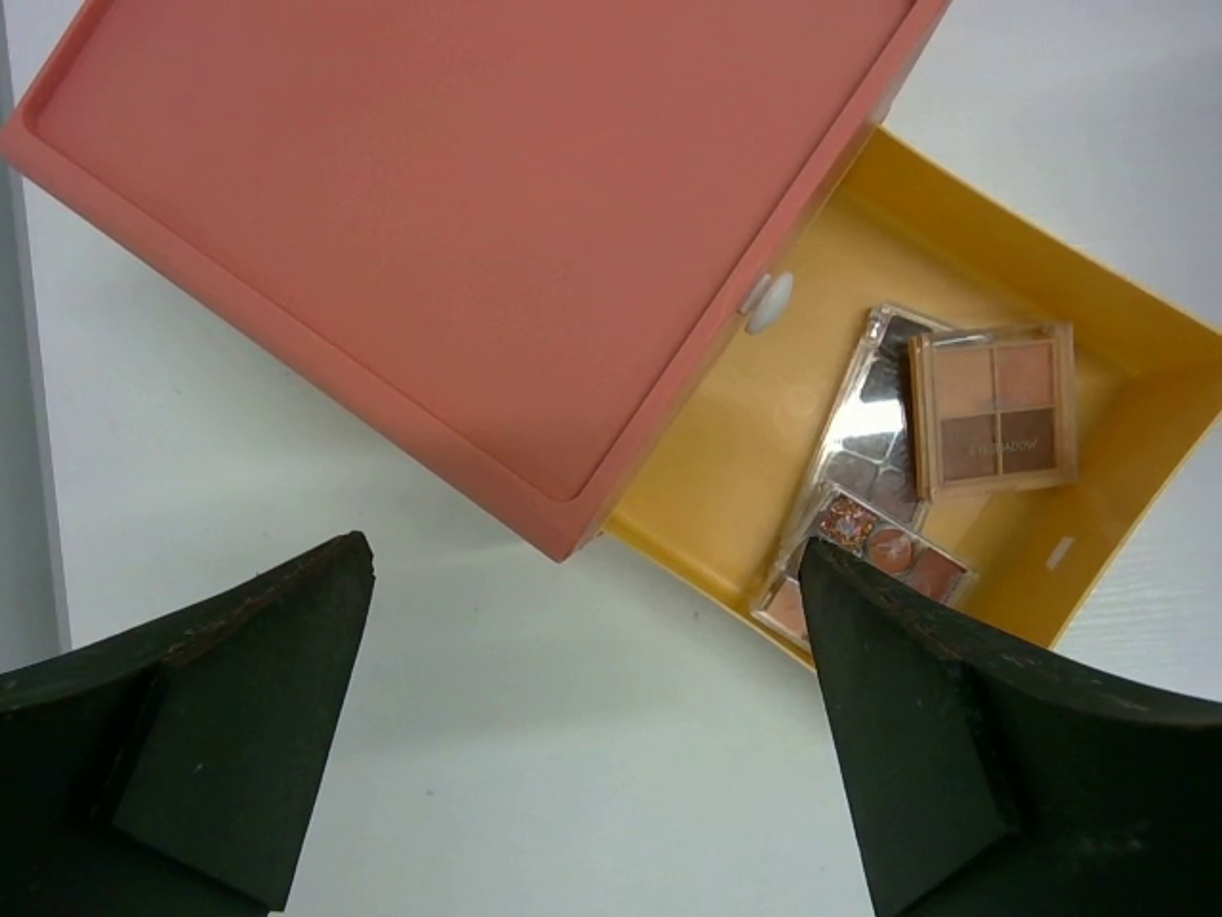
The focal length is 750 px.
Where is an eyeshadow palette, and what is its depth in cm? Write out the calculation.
Location: (995, 390)
Edges: (990, 331), (999, 489)
Size in the image = sqrt((999 - 990)^2 + (489 - 331)^2) = 158 px
True size: about 6.6 cm
Distance from the camera = focal length * true size / size in the image = 750 * 6.6 / 158 = 31.3 cm
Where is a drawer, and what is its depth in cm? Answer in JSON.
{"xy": [902, 234], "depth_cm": 32.7}
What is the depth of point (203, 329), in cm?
36.2
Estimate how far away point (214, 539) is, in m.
0.359
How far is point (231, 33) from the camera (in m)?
0.209
